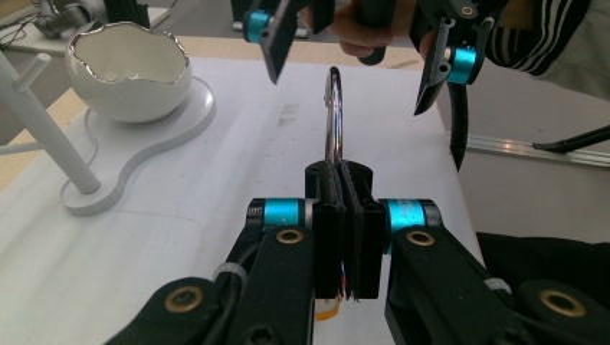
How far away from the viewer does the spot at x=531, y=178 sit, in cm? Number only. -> 101.9
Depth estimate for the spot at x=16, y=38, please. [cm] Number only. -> 186.8
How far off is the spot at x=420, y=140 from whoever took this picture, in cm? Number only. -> 39.8
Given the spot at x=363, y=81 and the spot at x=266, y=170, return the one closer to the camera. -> spot at x=266, y=170
